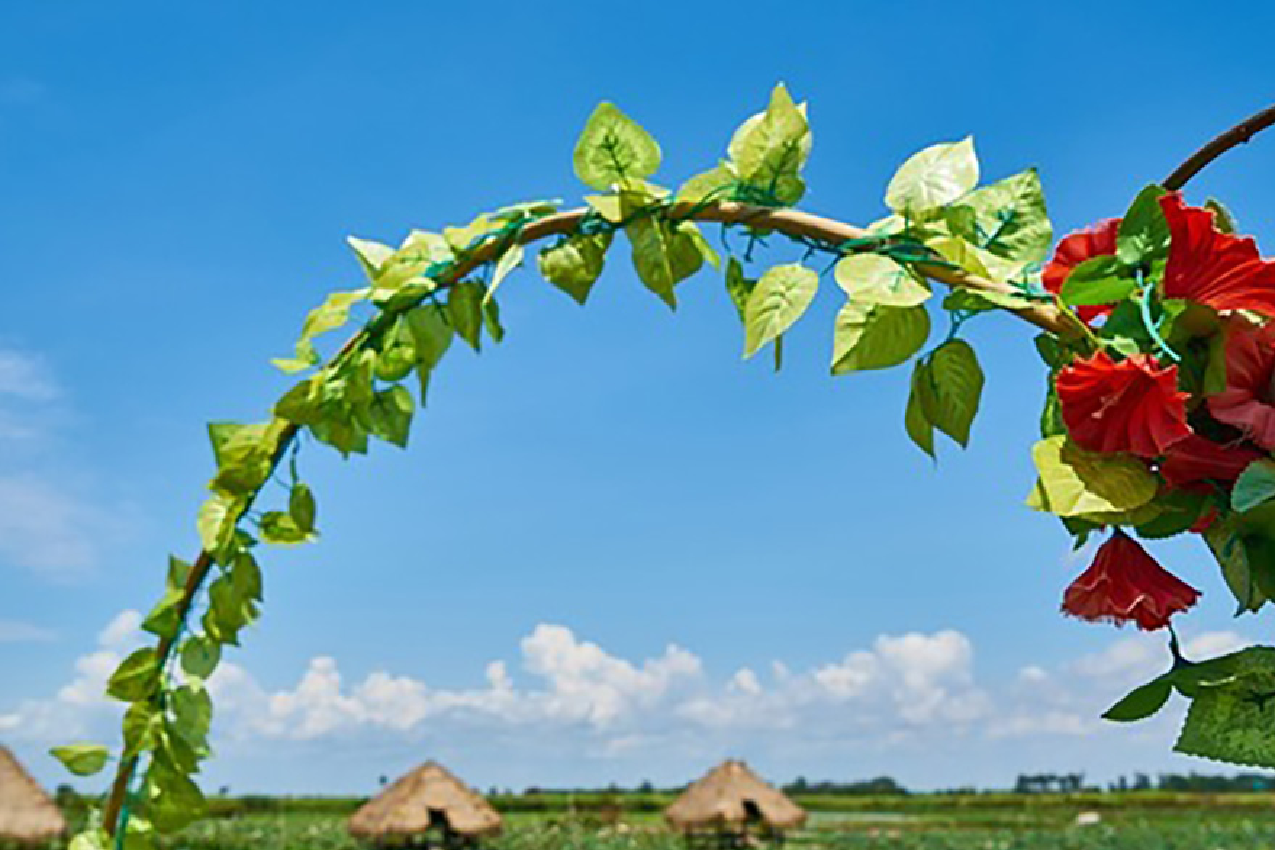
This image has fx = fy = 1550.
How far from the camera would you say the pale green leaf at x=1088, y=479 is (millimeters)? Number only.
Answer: 856
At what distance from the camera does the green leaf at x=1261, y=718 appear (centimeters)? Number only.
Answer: 82.8
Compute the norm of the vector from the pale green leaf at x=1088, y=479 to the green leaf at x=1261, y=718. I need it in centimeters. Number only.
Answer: 15.4
